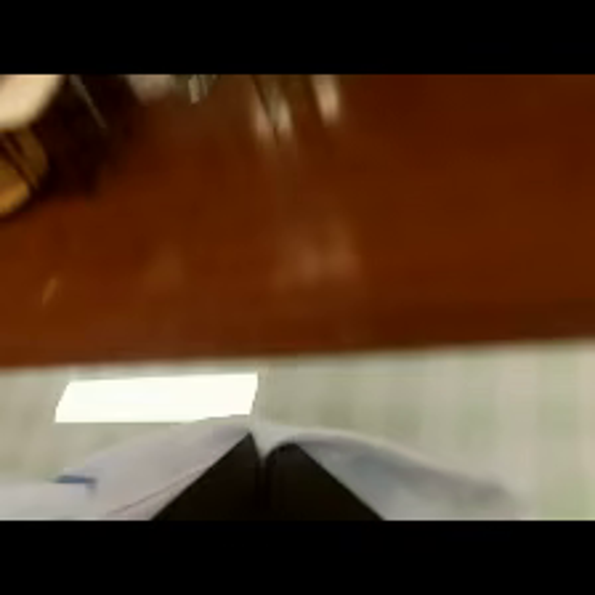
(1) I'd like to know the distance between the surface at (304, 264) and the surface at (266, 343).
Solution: 13.0 centimeters
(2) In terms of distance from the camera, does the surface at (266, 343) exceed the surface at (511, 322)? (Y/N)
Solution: Y
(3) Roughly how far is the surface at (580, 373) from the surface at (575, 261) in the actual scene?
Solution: 14.4 centimeters
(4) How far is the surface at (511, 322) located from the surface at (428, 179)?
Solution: 26.0 centimeters
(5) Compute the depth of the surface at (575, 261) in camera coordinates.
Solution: 66.5 centimeters
